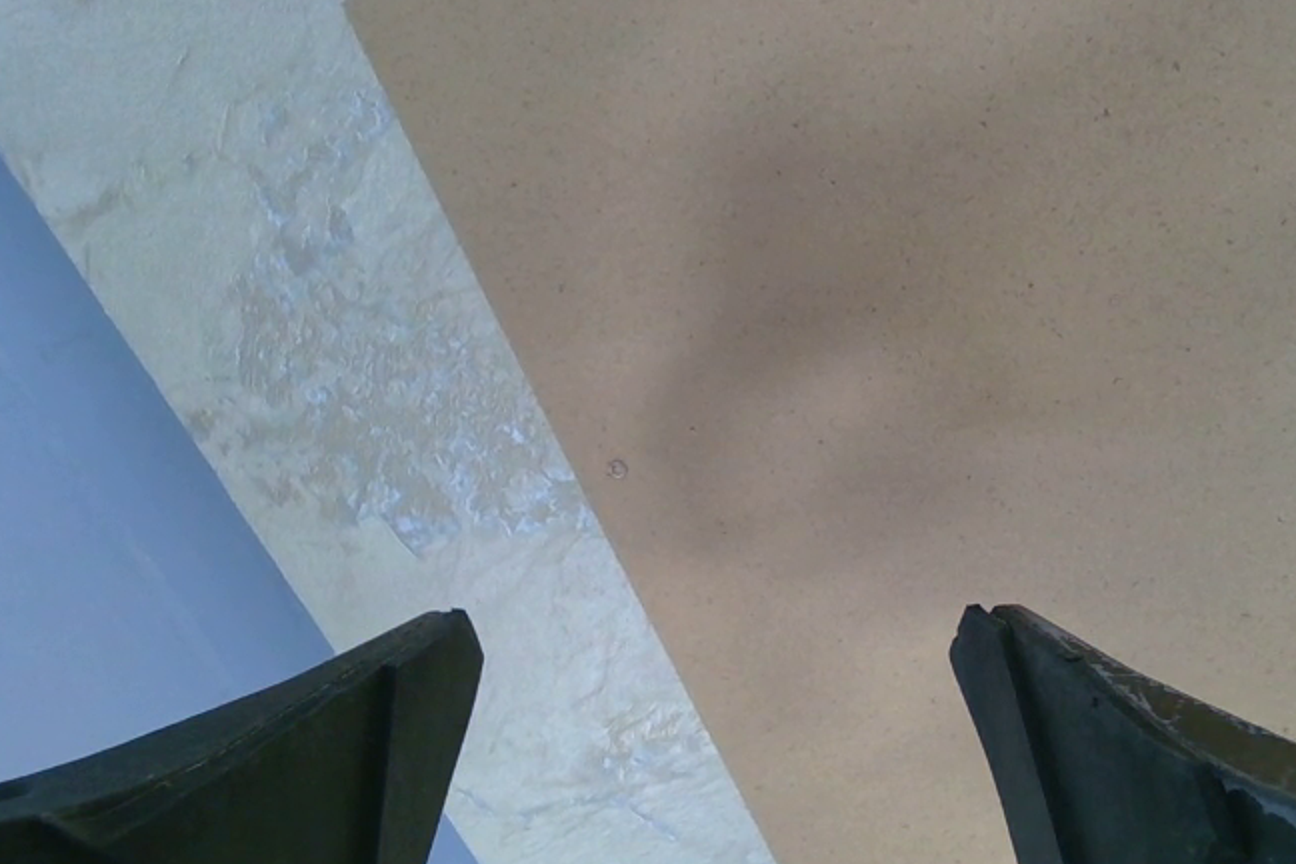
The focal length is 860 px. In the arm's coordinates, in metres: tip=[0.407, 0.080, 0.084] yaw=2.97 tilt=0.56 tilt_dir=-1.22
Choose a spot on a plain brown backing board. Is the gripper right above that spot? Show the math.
Plain brown backing board: at (1049, 303)
Where the gripper would land: (817, 497)
Offset right in the picture ~ 0.047 m
Offset up in the picture ~ 0.049 m
Picture right, in the arm's axes = (cos(yaw), sin(yaw)) = (cos(2.97), sin(2.97)) = (-0.985, 0.171)
Picture up, in the arm's axes = (-sin(yaw), cos(yaw)) = (-0.171, -0.985)
Move = offset right * picture right + offset up * picture up = 0.047 * (-0.985, 0.171) + 0.049 * (-0.171, -0.985) = (-0.055, -0.040) m
New position = tip + move = (0.407, 0.080) + (-0.055, -0.040) = (0.352, 0.040) m
Length of the move = sqrt((-0.055)**2 + (-0.040)**2) = 0.068 m
Lined up (within 0.02 m)? 0.068 >= 0.02, so no
